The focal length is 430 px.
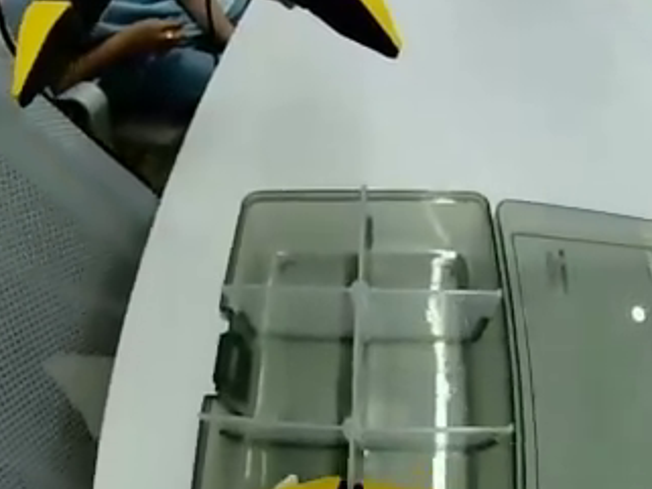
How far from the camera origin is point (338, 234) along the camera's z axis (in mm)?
220

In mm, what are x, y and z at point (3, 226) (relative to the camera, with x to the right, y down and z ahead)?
(-175, -15, 185)

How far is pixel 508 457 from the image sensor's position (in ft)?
0.43

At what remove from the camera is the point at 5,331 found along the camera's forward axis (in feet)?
0.59

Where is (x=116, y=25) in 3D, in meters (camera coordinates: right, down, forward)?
(-0.439, -0.470, 0.742)

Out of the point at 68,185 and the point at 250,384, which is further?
the point at 68,185

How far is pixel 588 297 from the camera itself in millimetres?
176

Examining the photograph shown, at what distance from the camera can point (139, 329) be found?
0.22 metres

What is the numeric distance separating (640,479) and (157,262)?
0.922ft

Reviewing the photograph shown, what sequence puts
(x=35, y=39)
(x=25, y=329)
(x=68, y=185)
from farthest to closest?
(x=68, y=185)
(x=25, y=329)
(x=35, y=39)

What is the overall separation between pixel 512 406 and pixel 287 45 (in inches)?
13.98

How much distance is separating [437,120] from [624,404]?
219 mm

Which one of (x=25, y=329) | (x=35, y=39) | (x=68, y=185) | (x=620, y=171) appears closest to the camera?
(x=35, y=39)

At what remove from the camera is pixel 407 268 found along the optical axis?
222mm

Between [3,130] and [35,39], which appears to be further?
[3,130]

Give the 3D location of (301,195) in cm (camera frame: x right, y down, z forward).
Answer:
(-1.1, -2.3, 20.0)

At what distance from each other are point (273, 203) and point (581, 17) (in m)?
0.45

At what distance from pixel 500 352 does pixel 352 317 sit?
0.215 ft

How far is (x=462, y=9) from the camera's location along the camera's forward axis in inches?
15.49

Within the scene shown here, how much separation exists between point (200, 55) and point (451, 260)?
2.678 feet

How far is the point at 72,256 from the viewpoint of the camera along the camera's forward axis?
224mm

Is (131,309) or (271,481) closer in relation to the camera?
(271,481)

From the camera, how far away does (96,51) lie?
0.73 meters
